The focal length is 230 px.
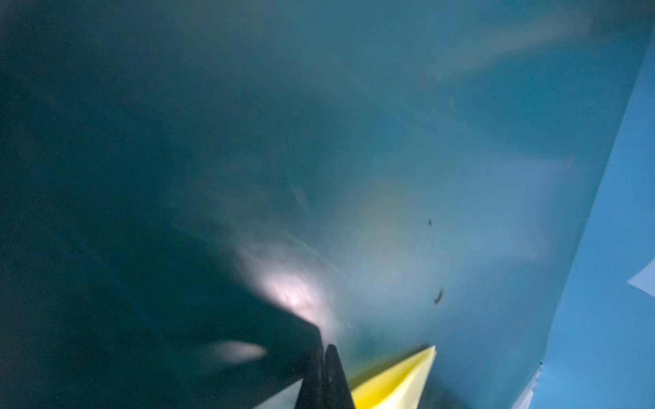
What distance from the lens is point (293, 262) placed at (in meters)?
0.081

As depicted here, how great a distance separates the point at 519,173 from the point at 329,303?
7.32 inches

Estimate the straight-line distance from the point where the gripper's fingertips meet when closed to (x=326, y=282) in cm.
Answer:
2.6

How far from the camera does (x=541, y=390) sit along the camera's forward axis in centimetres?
48.5

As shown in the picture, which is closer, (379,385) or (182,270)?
(182,270)

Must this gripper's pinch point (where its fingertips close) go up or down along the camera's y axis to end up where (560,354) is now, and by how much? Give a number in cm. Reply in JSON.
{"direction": "down", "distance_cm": 21.1}

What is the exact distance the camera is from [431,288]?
0.461 ft

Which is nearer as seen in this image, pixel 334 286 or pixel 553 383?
pixel 334 286

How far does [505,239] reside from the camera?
194 millimetres

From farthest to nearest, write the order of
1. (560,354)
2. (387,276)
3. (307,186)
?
(560,354)
(387,276)
(307,186)

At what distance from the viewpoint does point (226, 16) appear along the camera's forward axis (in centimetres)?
5.5

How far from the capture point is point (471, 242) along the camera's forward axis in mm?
157

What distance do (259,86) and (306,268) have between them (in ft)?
0.187

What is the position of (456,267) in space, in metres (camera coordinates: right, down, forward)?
(0.089, 0.033, 0.153)

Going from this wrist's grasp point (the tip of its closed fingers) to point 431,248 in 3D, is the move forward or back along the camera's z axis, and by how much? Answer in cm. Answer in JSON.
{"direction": "forward", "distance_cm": 3.6}

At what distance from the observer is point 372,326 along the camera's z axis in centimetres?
11.6

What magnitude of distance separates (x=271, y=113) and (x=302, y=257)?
46 mm

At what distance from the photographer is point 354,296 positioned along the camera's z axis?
104 millimetres

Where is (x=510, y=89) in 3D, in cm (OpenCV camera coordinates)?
(11.6, -7.3, 14.2)

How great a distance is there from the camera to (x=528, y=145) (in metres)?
0.178

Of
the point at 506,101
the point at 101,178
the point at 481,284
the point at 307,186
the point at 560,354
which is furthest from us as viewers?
the point at 560,354

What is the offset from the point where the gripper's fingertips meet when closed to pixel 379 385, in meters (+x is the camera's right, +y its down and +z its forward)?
(0.032, 0.038, 0.034)

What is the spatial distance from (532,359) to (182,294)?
0.611m

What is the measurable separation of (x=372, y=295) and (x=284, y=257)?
54mm

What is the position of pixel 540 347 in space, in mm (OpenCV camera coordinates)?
(441, 250, 461)

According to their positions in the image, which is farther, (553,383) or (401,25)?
(553,383)

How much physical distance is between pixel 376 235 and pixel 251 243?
56 millimetres
